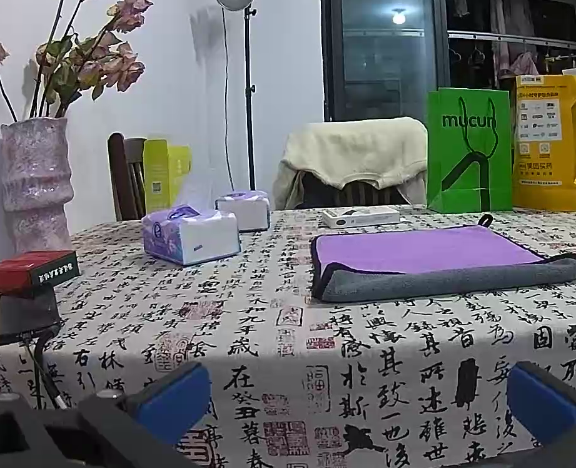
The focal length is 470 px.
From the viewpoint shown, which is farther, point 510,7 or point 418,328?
point 510,7

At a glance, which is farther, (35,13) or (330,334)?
(35,13)

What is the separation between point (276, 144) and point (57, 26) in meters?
1.456

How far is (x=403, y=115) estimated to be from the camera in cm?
240.3

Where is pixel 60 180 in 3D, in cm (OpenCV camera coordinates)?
(-38.6, -9.1, 72.0)

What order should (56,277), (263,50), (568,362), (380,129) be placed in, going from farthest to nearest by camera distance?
(263,50) → (380,129) → (56,277) → (568,362)

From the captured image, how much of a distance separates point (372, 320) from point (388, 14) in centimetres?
232.6

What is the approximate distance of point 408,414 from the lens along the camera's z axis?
0.339 m

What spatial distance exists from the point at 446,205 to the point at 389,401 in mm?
672

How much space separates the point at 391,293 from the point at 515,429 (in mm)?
172

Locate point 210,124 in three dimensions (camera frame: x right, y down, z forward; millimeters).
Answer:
(-361, -494, 2079)

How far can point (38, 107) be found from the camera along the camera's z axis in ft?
2.258

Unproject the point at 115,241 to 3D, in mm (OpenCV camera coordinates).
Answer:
(-329, 11, 847)

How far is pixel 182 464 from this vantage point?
0.069 meters

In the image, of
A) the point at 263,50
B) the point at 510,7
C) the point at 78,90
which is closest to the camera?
the point at 78,90

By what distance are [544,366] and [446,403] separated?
0.288ft

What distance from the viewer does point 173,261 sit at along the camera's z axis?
0.636 meters

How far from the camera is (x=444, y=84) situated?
2.303 m

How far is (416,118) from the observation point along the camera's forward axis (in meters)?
2.394

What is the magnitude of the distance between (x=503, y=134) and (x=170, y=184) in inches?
26.68

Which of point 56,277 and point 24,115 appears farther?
point 24,115

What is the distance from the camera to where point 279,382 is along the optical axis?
341 mm

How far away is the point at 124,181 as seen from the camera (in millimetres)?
1192
